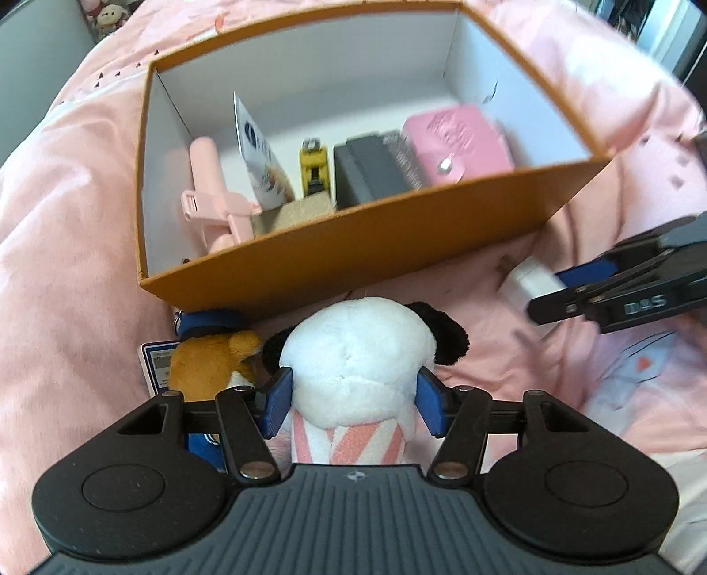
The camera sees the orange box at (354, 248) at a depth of 0.18 m.
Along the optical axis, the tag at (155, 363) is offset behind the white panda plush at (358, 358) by 0.05 m.
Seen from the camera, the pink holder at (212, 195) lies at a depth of 0.23 m.
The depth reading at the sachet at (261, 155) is 0.19 m.
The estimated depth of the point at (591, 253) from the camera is 0.22 m.
